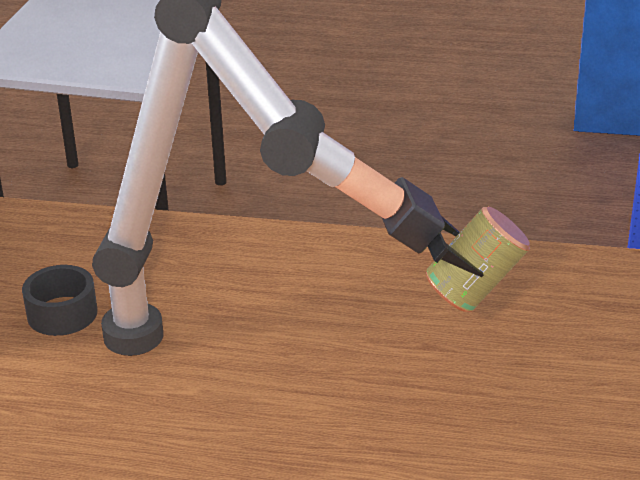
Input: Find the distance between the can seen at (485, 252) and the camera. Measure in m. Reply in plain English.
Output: Relative to the camera, the can seen at (485, 252) sits at a depth of 1.58 m.
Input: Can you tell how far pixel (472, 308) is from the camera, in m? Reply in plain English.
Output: In camera coordinates, pixel (472, 308) has a depth of 1.62 m.
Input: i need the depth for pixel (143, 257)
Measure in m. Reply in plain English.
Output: From where the picture was taken, pixel (143, 257) is about 1.70 m away.
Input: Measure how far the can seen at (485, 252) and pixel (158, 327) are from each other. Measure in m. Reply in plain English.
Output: The distance of the can seen at (485, 252) from pixel (158, 327) is about 0.45 m.
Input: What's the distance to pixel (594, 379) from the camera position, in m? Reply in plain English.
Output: The camera depth at pixel (594, 379) is 1.71 m.
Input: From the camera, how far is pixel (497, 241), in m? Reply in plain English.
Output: From the viewpoint of this photo, pixel (497, 241) is 1.57 m away.
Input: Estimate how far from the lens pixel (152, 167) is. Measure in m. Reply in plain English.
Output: The camera sees pixel (152, 167) at a depth of 1.61 m.
